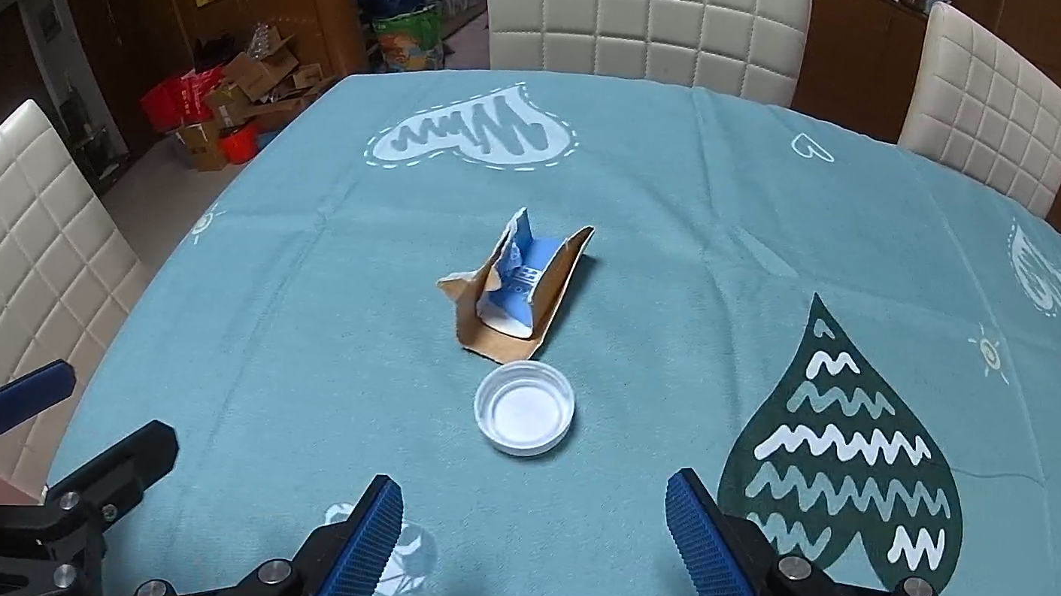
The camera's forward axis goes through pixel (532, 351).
Tell me the x, y and z of the white round lid as seen from the camera, in cm, with x right, y up, z backward. (-0.4, -1.8, -19.2)
